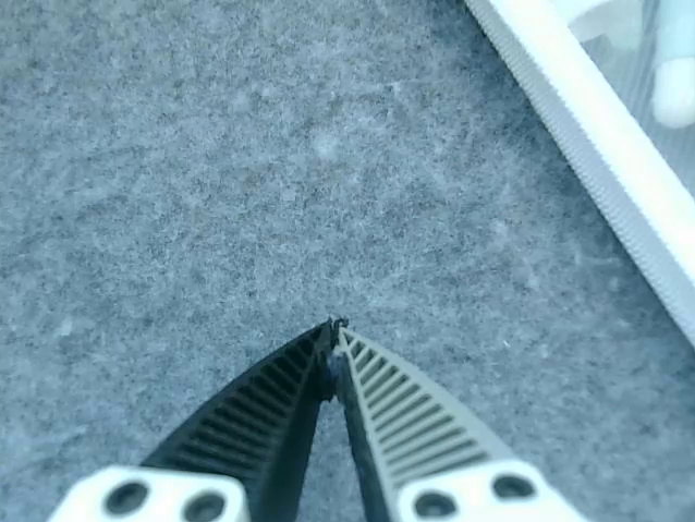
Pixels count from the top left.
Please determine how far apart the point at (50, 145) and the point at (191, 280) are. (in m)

I'd say 0.068 m.

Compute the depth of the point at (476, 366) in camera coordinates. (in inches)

5.2 in or so.

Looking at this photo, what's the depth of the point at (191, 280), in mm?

Its depth is about 148 mm.

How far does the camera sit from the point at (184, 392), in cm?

The depth is 14.3 cm.

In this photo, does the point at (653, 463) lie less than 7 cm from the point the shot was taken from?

no

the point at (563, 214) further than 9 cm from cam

yes

